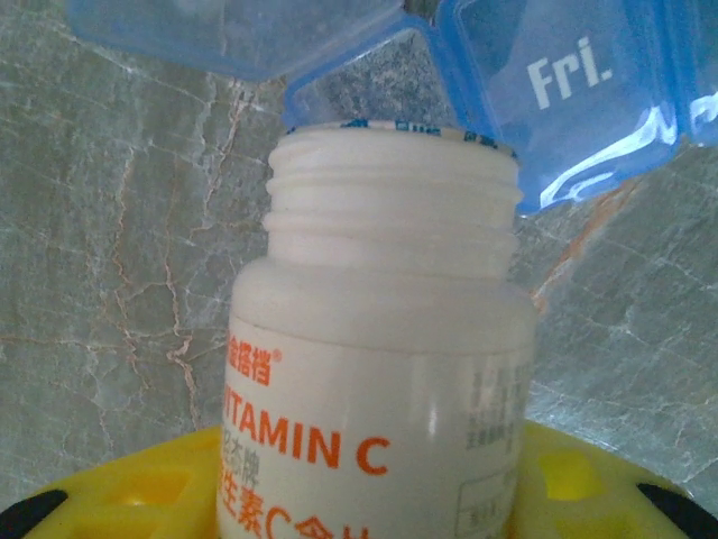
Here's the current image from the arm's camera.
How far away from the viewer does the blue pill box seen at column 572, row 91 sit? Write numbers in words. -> sixty-seven millimetres
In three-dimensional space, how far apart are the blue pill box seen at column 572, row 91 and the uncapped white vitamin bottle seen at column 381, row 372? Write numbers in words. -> fifty-one millimetres
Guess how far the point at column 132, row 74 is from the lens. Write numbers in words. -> ninety-six millimetres
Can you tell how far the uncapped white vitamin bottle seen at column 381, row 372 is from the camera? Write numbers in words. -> fifty-five millimetres
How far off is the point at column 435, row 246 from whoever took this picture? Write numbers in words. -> fifty-nine millimetres
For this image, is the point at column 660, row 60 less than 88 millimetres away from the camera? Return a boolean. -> true
